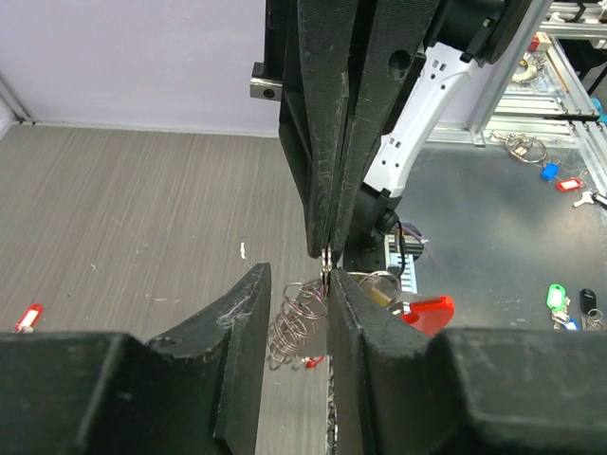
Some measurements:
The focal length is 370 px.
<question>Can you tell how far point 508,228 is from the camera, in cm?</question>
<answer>65.9</answer>
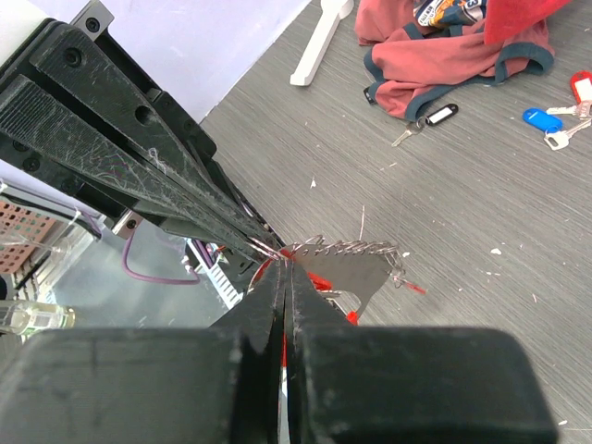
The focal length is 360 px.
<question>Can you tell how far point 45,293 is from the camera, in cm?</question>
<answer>82.4</answer>
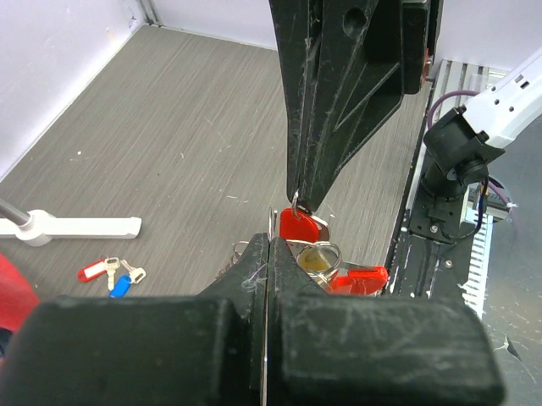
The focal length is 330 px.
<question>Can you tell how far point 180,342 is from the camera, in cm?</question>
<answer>3.1</answer>
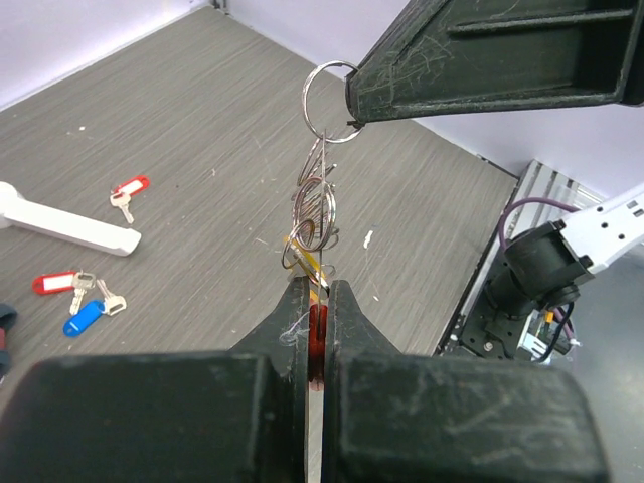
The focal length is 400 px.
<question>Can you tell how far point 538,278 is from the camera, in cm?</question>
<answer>42.9</answer>
